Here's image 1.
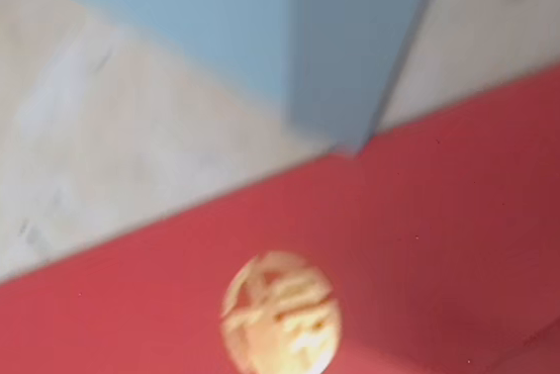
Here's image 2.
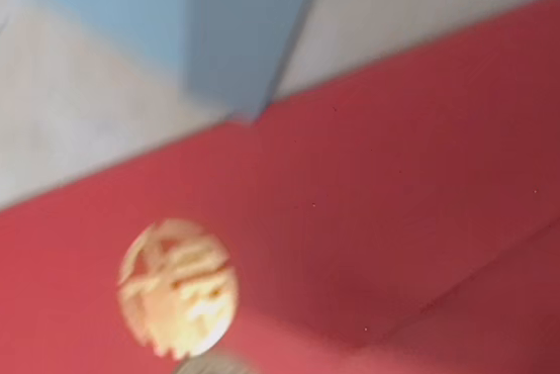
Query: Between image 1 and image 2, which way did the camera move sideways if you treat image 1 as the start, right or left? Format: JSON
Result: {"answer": "right"}
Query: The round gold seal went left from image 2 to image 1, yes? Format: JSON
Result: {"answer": "no"}
